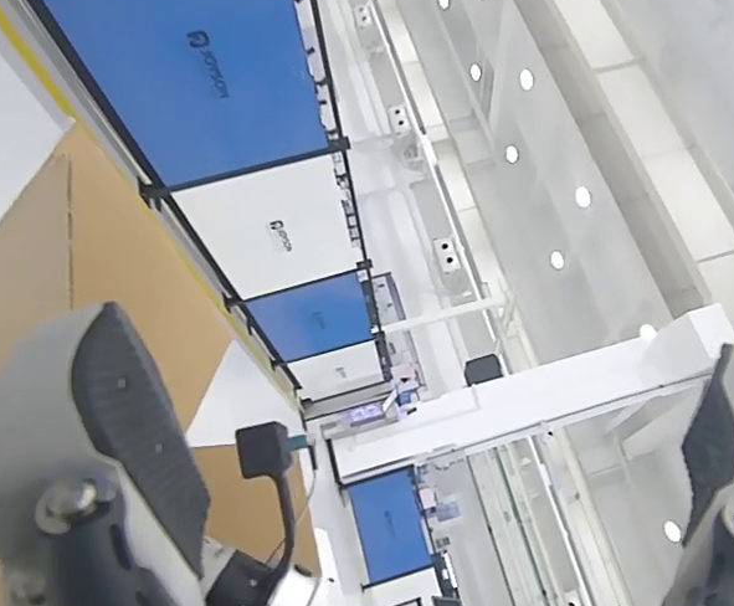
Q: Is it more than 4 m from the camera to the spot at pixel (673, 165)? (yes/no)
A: yes
